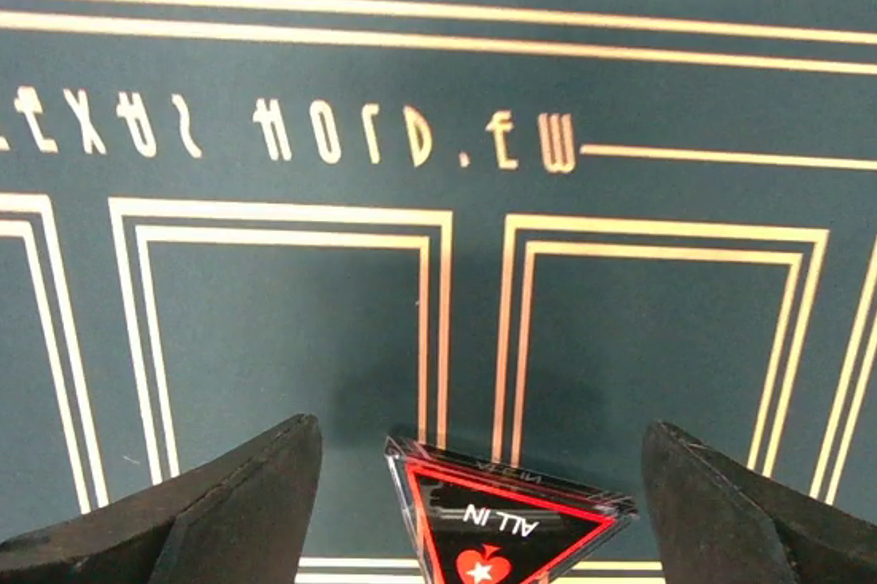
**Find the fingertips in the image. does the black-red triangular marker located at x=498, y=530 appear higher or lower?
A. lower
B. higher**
A. lower

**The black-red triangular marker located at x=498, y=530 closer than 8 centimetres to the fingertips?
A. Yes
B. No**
A. Yes

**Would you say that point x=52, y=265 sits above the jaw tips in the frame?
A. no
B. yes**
B. yes

